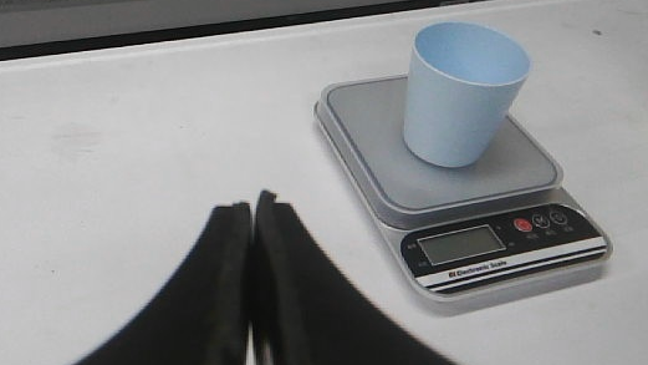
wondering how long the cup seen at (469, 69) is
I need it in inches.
4
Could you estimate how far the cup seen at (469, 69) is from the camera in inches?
17
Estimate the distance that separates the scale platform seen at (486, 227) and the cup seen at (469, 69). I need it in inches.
4
